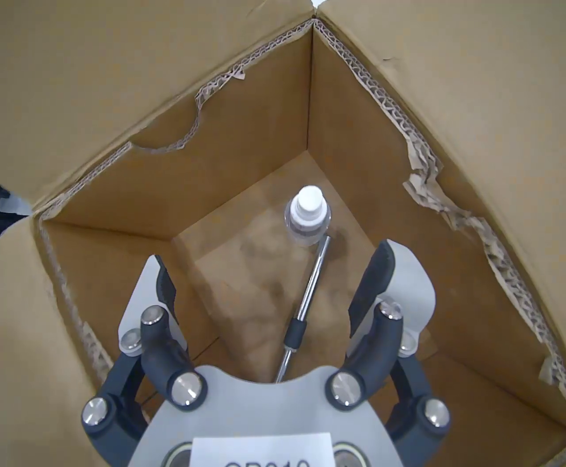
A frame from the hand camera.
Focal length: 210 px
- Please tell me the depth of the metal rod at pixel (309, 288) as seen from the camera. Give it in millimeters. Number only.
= 247
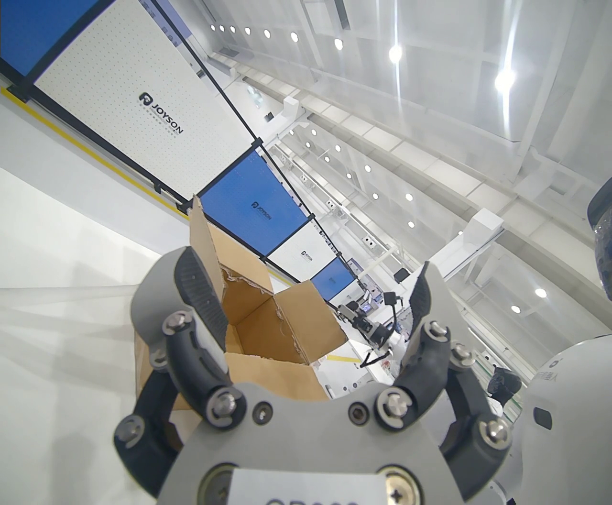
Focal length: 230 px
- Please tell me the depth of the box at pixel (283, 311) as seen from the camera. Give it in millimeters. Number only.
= 653
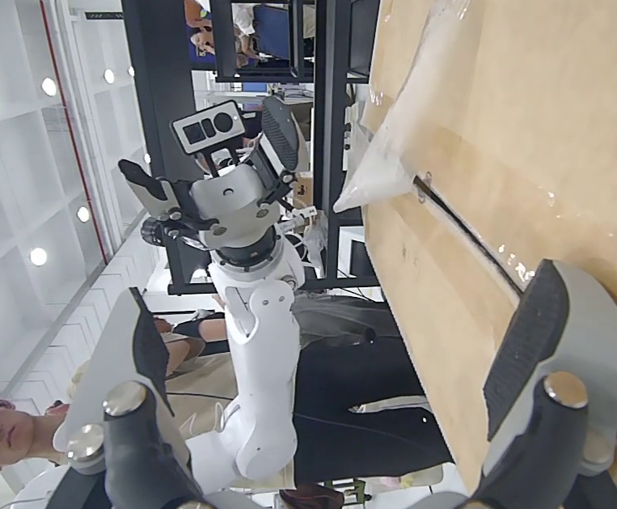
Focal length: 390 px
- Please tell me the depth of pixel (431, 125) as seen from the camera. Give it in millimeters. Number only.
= 189
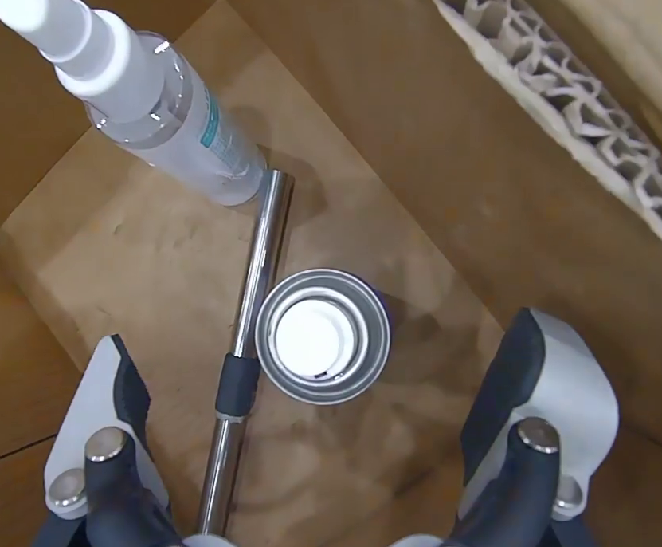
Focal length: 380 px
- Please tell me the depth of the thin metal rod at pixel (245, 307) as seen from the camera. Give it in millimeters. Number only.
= 208
